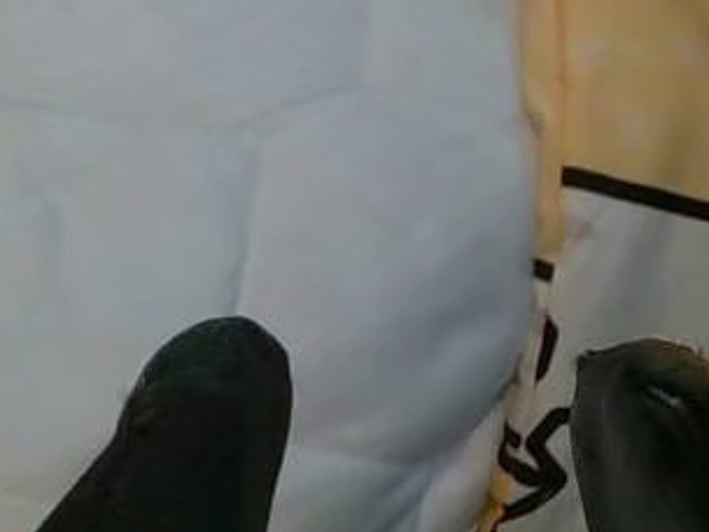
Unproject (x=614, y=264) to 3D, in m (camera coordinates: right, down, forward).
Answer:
(0.083, 0.000, 0.305)

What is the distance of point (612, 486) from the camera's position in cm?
9.1

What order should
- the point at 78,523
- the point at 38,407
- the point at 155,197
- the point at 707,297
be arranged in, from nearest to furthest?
the point at 78,523 < the point at 38,407 < the point at 155,197 < the point at 707,297

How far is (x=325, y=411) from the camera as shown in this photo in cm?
28.4

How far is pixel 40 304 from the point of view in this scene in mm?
265

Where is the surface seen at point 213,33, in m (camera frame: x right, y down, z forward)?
(-0.045, -0.074, 0.307)

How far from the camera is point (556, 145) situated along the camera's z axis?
298 millimetres

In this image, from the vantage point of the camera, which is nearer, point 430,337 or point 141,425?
point 141,425

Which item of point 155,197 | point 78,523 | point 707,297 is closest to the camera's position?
point 78,523

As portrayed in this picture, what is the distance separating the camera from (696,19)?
306 millimetres

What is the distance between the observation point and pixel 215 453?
76 mm

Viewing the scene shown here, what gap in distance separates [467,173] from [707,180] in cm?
7.8

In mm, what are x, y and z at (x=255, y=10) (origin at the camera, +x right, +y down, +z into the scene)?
(-32, -82, 312)

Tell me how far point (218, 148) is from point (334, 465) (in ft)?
0.338

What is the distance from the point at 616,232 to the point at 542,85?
0.170ft

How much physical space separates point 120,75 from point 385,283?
0.105 m

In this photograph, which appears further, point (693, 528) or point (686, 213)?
point (686, 213)

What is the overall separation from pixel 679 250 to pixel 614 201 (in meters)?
0.030

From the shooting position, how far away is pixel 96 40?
0.302m

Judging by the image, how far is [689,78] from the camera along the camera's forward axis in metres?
0.305

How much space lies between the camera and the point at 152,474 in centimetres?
7.2

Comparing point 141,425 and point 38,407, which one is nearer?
point 141,425
